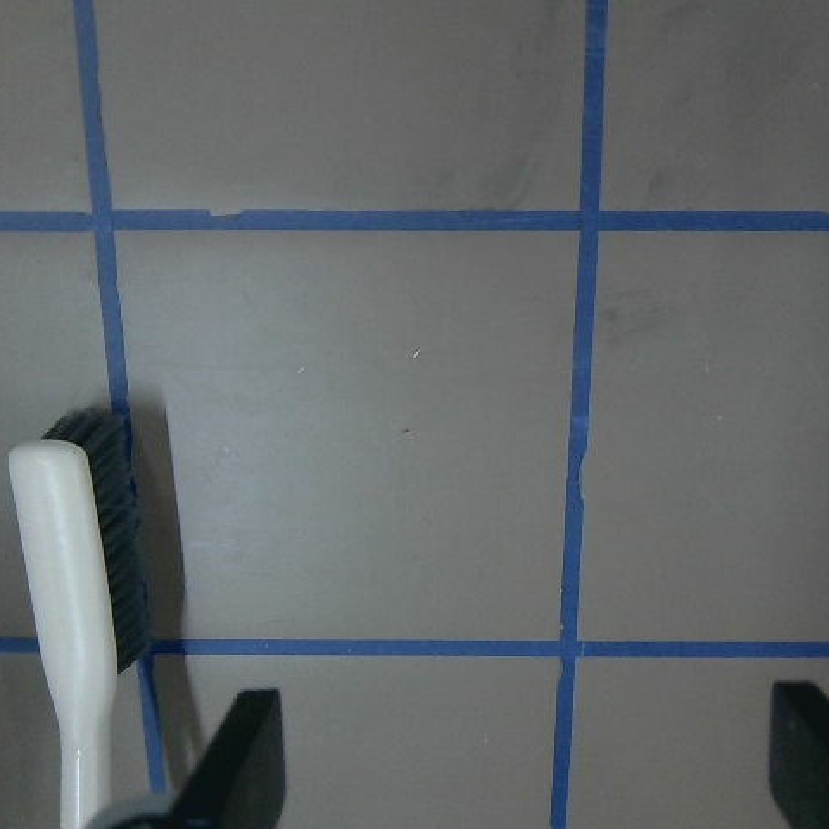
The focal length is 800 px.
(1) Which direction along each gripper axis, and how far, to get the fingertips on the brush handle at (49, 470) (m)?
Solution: Left by 0.209 metres; up by 0.010 metres; forward by 0.215 metres.
